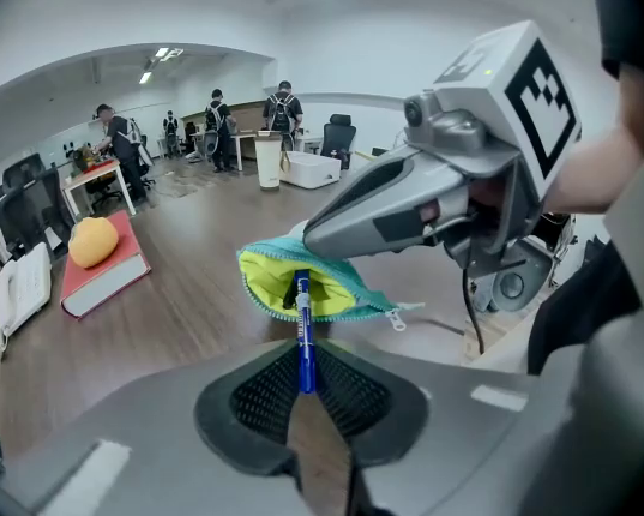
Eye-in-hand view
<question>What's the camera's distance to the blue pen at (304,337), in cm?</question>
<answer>Roughly 11.5 centimeters.</answer>
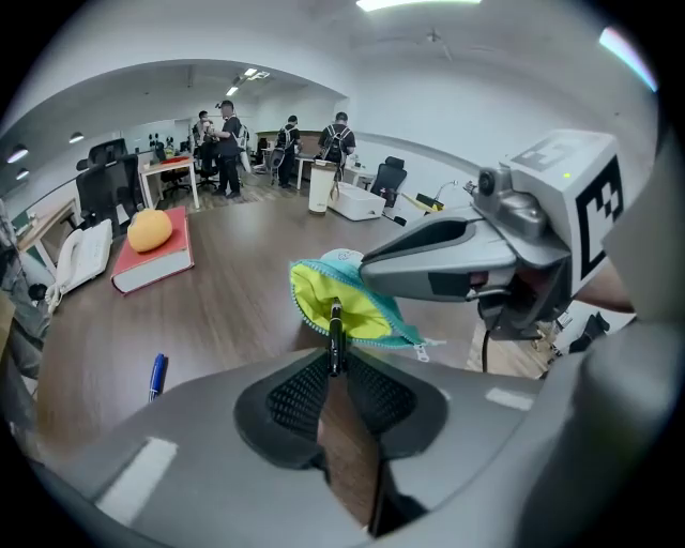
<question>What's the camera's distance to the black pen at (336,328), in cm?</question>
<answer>Roughly 12.7 centimeters.</answer>
